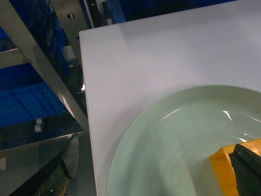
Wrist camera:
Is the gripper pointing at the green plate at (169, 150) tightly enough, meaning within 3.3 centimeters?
No
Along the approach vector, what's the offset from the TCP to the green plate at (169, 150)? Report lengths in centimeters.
Close to 4.7 centimeters.
